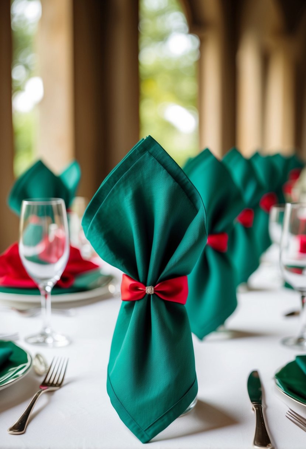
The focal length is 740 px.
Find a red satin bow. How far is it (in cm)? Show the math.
Location: (160, 289)
Edges: (121, 288), (187, 290)
Span in the image = sqrt((187 - 121)^2 + (290 - 288)^2) = 66 px
Real span ≈ 7.1 cm
Distance = focal length * real span / span in the image = 740 * 7.1 / 66 = 79.6 cm
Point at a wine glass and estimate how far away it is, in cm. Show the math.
Location: (44, 256)
Edges: (43, 199), (50, 346)
Span in the image = sqrt((50 - 43)^2 + (346 - 199)^2) = 147 px
Real span ≈ 19.5 cm
Distance = focal length * real span / span in the image = 740 * 19.5 / 147 = 98.2 cm
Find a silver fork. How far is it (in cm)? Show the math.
Location: (45, 386)
Edges: (13, 433), (66, 359)
Span in the image = sqrt((66 - 13)^2 + (433 - 359)^2) = 91 px
Real span ≈ 10.4 cm
Distance = focal length * real span / span in the image = 740 * 10.4 / 91 = 84.6 cm
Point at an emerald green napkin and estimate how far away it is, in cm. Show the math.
Location: (149, 255)
Edges: (147, 138), (151, 436)
Span in the image = sqrt((151 - 147)^2 + (436 - 138)^2) = 298 px
Real span ≈ 31.5 cm
Distance = focal length * real span / span in the image = 740 * 31.5 / 298 = 78.2 cm
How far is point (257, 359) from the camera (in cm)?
93.7
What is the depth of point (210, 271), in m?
1.031
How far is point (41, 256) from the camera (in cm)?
97.8
